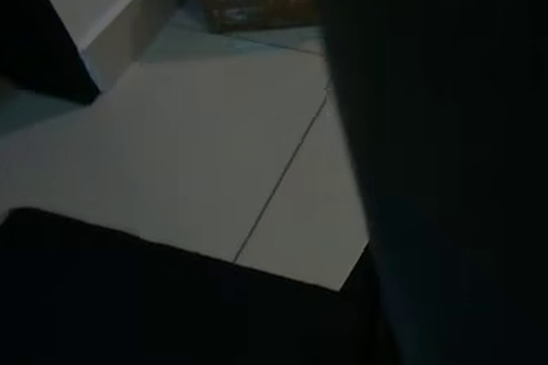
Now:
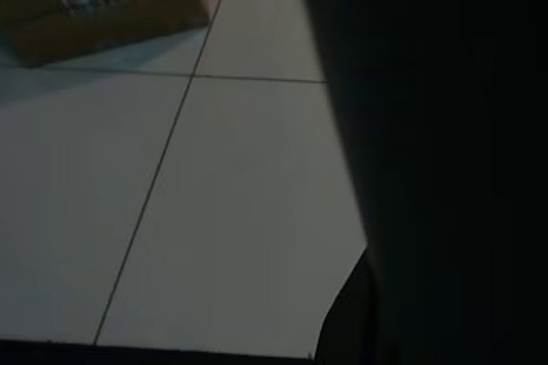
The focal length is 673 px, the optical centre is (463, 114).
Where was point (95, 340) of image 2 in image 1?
[235, 260]
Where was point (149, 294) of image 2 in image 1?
[284, 232]
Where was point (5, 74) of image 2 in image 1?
[194, 35]
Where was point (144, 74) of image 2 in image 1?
[306, 52]
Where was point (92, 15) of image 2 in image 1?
out of view
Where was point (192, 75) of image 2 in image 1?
hidden
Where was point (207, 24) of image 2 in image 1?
hidden
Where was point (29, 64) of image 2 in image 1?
[214, 30]
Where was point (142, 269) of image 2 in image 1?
[281, 210]
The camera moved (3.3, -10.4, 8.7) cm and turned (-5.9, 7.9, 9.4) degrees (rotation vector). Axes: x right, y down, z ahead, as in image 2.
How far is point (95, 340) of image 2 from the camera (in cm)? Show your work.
In image 1: (235, 260)
Lens distortion: small
Corrected for the turn = (235, 260) rotated by (5.9, -7.9, -9.4) degrees = (155, 239)
Disparity in y = 239 - 340 = -101 px
Pixels from centre = 239 - 114 = 125 px
Depth = (focal length * move down - pixels from centre * move ahead) / disparity = (673 * (-10.4) - 125 * 8.7) / (-101) = (-6999.2 - 1087.5) / (-101) = -8086.7 / (-101) = 80.1 cm
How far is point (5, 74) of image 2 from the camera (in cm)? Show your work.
In image 1: (194, 35)
Lens distortion: too large to triangulate
Depth by eye ≈ 100.9 cm
